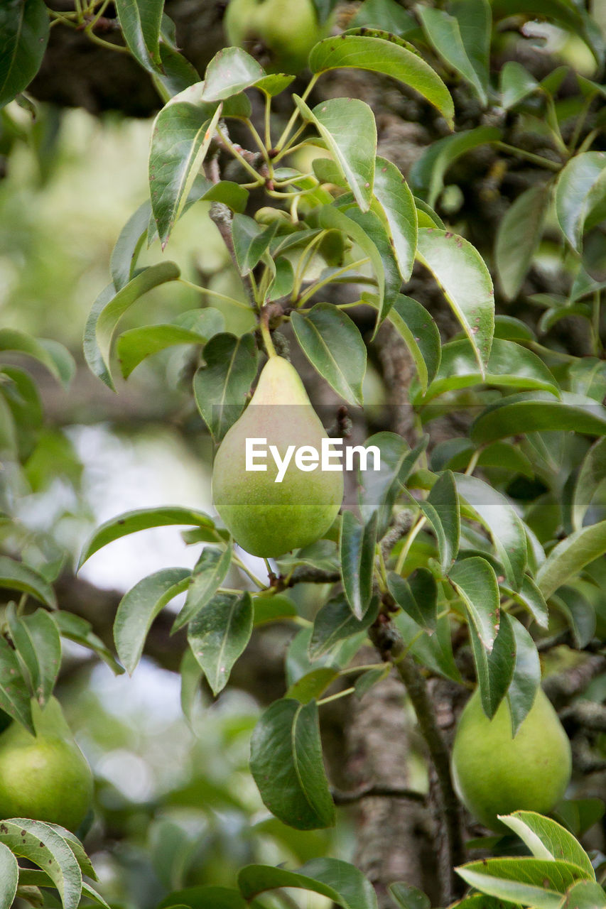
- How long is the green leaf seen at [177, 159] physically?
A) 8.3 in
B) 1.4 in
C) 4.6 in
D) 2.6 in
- D
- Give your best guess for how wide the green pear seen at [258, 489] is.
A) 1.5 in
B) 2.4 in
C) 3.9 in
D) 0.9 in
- B
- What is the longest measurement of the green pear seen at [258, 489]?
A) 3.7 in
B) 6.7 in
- A
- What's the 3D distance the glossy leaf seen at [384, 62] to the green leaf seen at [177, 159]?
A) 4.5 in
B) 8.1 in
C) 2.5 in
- A
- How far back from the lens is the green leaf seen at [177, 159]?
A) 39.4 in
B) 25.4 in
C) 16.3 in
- B
